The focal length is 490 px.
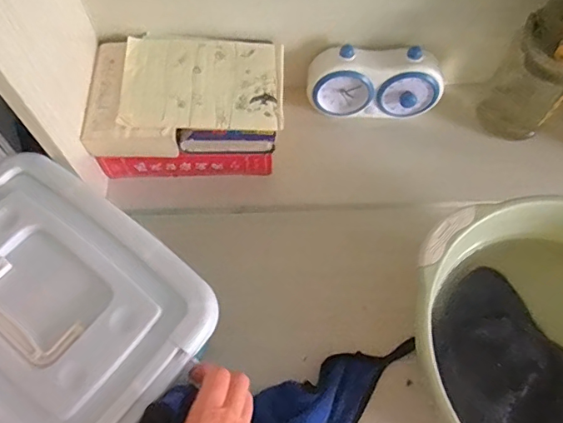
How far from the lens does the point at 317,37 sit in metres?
0.631

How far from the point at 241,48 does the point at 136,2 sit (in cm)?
13.5

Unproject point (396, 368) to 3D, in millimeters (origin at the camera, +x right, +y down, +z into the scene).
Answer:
(131, 179, 560)

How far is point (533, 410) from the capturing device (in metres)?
0.480

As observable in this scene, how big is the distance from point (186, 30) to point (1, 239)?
335mm

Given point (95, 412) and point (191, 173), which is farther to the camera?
point (191, 173)

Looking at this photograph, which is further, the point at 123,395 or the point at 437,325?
the point at 437,325

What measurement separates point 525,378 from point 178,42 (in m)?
0.545

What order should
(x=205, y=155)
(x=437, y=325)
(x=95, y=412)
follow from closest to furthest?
1. (x=95, y=412)
2. (x=437, y=325)
3. (x=205, y=155)

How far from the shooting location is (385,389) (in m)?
0.551

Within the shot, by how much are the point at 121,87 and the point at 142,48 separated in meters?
0.061

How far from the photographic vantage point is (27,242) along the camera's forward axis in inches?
18.12

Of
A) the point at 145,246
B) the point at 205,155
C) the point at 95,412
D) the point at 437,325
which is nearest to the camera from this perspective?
the point at 95,412

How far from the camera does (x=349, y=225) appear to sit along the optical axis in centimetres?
63.0

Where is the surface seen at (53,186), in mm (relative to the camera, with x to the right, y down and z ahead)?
(-221, -24, 477)

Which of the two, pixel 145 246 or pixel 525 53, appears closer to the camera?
pixel 145 246

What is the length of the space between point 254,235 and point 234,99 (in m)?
0.173

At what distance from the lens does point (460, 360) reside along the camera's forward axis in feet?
1.679

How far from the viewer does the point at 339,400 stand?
1.769 feet

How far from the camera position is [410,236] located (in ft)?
2.018

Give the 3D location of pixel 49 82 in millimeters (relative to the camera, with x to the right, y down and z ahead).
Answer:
(-236, -132, 498)

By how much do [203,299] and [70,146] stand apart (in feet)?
0.779

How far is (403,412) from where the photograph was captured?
543mm
